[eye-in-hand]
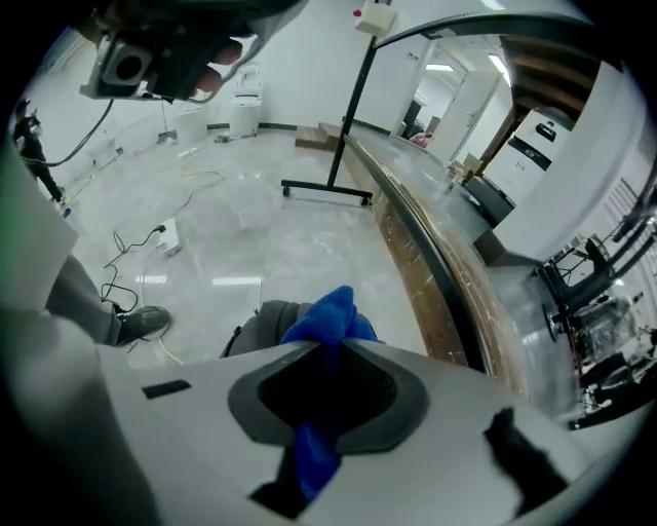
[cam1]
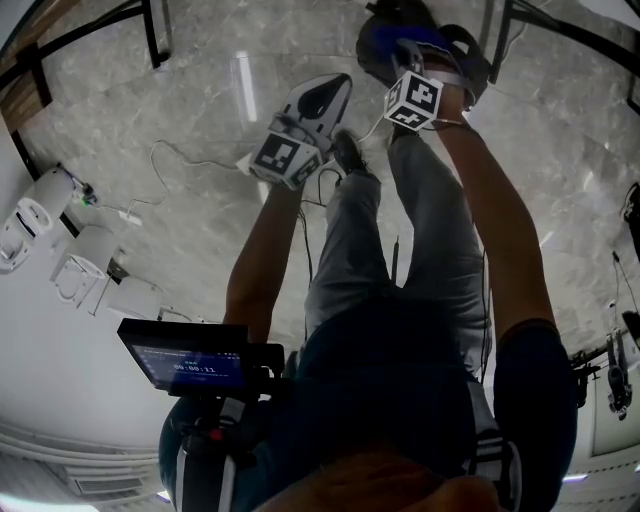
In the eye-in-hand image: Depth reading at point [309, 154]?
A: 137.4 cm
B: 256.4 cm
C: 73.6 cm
A
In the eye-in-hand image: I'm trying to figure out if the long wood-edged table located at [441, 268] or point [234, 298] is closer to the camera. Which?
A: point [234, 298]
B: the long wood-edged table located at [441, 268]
B
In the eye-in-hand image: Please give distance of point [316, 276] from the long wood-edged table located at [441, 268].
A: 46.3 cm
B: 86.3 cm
A
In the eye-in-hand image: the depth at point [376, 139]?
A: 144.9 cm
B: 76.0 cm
A
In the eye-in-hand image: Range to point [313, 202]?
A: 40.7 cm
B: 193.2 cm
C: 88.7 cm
C
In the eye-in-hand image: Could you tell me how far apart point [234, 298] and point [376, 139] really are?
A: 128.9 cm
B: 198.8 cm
B
